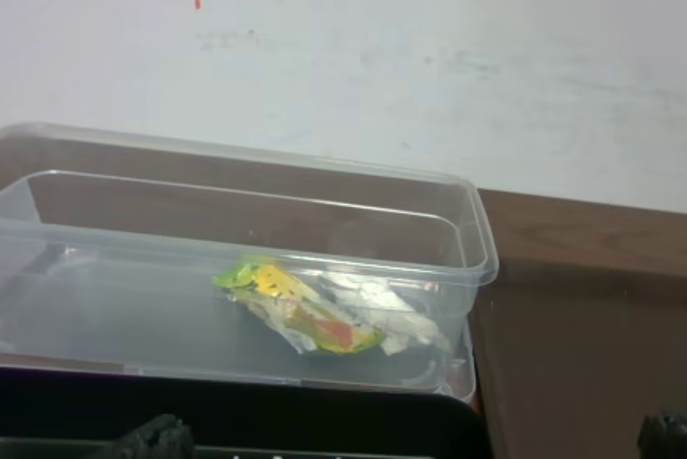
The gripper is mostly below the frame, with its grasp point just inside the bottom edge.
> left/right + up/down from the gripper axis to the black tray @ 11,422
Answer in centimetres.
20.6 centimetres left; 11.5 centimetres down
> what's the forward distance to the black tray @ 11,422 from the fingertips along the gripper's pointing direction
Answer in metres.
Around 0.122 metres
